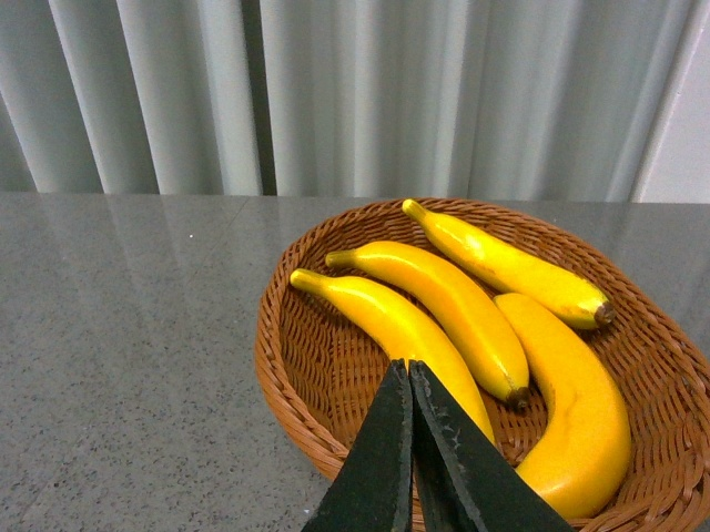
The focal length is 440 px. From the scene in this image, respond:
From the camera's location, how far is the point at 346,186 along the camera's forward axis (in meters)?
0.67

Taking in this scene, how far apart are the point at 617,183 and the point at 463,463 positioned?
2.251ft

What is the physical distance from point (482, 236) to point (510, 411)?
0.17 m

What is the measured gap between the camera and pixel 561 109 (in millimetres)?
598

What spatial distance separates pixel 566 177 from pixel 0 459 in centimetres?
69.8

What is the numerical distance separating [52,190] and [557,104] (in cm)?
74.0

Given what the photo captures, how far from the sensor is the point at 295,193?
2.161 feet

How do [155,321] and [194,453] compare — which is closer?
[194,453]

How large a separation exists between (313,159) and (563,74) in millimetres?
355

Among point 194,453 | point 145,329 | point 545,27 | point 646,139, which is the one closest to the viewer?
point 194,453

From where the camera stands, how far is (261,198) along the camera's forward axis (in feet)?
2.07

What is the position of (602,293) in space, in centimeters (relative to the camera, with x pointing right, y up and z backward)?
(17.4, -1.5, -30.8)

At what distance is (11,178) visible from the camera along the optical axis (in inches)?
26.15

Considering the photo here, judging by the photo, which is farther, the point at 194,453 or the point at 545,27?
the point at 545,27

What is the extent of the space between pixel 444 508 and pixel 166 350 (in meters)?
0.32

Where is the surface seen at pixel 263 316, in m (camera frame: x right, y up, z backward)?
(-0.058, -0.028, -0.279)

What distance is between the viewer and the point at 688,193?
61.5 centimetres

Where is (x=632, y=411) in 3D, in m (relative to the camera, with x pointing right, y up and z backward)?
(0.165, -0.084, -0.260)

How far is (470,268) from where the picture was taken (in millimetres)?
403

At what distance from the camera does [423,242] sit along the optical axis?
438 mm

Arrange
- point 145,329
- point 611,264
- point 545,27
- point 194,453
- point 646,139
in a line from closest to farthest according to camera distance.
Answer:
point 194,453
point 611,264
point 145,329
point 545,27
point 646,139

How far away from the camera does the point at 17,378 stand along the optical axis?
318mm

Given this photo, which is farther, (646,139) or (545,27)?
(646,139)
